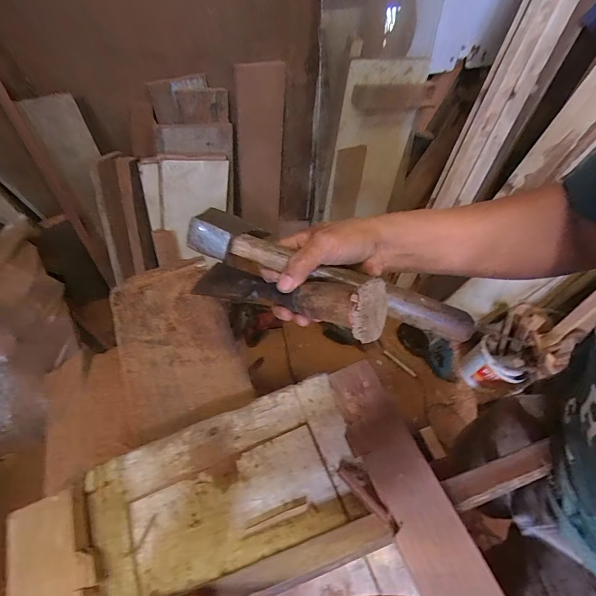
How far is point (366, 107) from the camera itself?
127.4 cm

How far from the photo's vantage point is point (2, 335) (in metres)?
0.83

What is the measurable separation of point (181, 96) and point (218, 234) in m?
0.98

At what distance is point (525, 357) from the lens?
4.048 feet

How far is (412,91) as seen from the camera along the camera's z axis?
4.321 ft

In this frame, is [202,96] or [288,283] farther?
[202,96]

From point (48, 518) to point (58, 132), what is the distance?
1066mm

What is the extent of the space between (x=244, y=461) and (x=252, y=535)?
0.09 m

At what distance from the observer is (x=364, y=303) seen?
0.28 meters

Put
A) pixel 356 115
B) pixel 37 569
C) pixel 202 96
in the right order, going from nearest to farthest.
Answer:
pixel 37 569 → pixel 202 96 → pixel 356 115

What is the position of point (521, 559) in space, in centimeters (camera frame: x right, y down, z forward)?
(49.4, 57.8, 76.2)

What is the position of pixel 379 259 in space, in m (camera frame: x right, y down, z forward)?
(0.087, -0.042, 0.369)

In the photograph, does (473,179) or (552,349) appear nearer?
(552,349)

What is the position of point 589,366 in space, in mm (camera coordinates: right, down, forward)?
(259, 61, 306)

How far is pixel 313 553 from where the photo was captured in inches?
16.52

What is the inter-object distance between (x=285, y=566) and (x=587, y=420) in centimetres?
36.6

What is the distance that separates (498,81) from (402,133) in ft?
1.24

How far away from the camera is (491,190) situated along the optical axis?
1548mm

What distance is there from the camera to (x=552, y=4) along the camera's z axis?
1019 millimetres

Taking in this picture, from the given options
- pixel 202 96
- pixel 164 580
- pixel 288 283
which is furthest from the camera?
pixel 202 96

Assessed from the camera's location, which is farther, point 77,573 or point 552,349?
point 552,349

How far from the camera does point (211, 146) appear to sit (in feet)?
3.98

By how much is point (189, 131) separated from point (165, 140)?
0.08 metres
